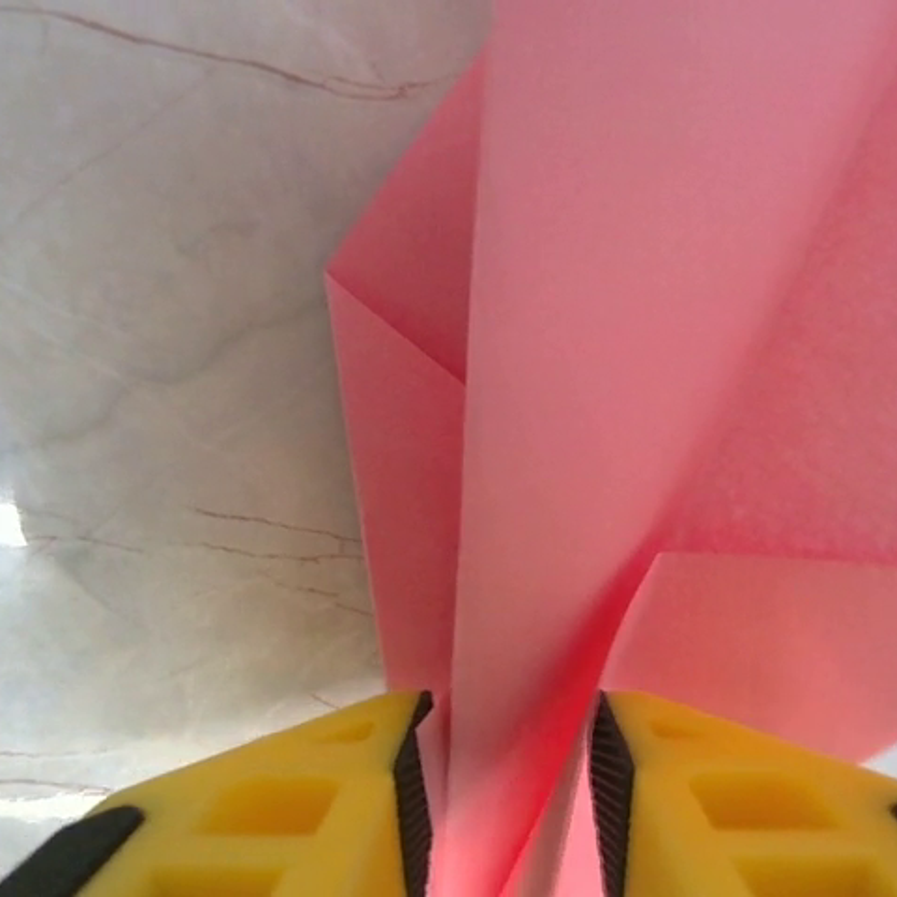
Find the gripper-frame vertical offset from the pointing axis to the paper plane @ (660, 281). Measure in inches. To bring the jaws onto the paper plane @ (660, 281) vertically in the wrist view, the gripper should travel 2.0 inches up.
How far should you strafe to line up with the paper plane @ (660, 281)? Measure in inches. The arm's lateral step to align the jaws with the paper plane @ (660, 281) is 0.7 inches right.
